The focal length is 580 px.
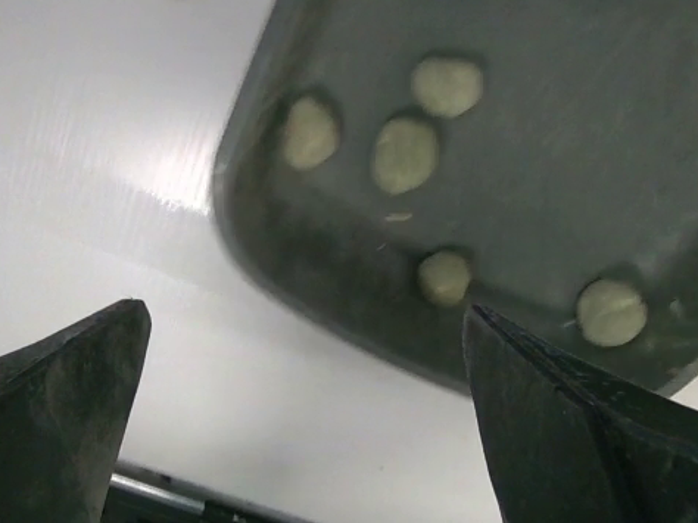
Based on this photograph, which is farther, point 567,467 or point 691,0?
point 691,0

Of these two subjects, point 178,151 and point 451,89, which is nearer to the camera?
point 451,89

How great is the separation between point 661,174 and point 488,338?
0.226 m

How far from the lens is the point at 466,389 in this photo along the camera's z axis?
1.000ft

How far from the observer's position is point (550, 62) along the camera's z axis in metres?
0.283

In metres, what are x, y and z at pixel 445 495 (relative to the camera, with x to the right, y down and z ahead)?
(0.072, 0.174, 0.436)

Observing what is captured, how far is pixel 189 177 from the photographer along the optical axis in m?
0.318

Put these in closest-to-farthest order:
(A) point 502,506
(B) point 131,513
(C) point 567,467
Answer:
1. (C) point 567,467
2. (A) point 502,506
3. (B) point 131,513

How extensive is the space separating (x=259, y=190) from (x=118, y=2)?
0.380 feet

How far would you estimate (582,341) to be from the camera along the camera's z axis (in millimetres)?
347

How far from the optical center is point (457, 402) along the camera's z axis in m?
0.392

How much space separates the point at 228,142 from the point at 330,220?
0.302 feet

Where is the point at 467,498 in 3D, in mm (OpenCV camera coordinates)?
(88, 177, 437)

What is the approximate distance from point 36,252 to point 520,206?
0.945 feet

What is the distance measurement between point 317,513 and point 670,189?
335 mm

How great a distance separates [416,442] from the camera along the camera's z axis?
410 millimetres

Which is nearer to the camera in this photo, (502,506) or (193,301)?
(502,506)

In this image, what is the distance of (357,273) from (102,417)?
22.5 cm

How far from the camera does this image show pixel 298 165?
0.304 meters

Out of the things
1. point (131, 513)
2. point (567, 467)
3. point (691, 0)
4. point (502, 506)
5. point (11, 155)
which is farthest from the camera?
point (131, 513)

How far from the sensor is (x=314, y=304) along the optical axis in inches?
11.19

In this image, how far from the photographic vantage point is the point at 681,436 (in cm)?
8.0

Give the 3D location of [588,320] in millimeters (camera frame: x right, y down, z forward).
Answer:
(137, 34, 336)
